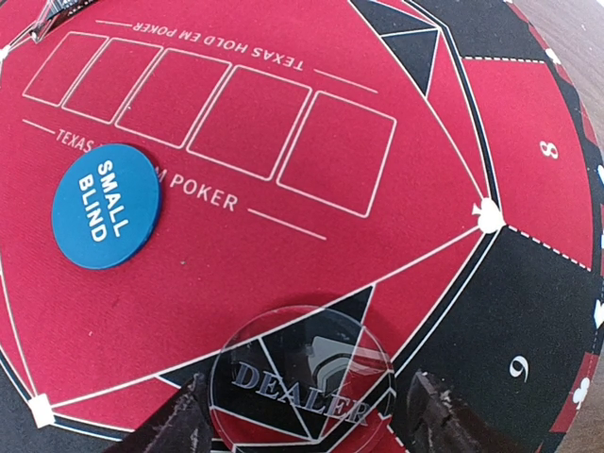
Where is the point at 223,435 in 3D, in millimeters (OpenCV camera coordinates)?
(-28, 70, 88)

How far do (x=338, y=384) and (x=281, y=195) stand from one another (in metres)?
0.067

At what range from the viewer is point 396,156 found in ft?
0.398

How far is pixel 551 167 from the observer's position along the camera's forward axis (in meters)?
0.131

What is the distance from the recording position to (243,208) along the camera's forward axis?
111 mm

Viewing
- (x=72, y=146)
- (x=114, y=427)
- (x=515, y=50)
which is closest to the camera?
(x=114, y=427)

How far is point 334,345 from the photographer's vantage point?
0.322ft

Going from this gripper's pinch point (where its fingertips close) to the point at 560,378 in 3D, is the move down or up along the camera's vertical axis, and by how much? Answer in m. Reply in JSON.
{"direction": "down", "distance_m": 0.018}

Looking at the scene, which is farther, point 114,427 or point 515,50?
point 515,50

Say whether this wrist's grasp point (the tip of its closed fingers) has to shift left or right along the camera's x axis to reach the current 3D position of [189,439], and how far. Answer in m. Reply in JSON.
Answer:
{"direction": "left", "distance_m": 0.036}

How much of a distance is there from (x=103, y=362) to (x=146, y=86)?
0.113 metres

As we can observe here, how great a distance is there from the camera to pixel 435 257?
0.372 feet

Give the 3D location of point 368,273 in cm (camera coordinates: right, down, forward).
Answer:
(2.2, 1.7, 10.9)

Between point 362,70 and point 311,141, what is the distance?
45 mm

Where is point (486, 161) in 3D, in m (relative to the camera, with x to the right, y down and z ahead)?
(0.080, -0.028, 0.126)

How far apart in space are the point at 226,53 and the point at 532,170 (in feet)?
0.509

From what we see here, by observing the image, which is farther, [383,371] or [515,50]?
[515,50]

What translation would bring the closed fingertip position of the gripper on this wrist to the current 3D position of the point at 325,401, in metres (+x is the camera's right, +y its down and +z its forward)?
(0.004, 0.003, 0.001)

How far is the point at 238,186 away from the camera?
11.2 cm

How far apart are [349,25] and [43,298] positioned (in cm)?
18.4

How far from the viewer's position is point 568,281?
11.7 centimetres

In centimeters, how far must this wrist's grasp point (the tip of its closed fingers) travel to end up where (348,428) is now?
1.9

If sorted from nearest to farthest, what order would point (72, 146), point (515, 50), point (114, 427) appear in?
point (114, 427)
point (72, 146)
point (515, 50)

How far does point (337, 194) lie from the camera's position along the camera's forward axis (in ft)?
0.377

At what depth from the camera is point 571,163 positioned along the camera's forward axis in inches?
5.27

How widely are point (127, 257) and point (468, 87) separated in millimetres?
167
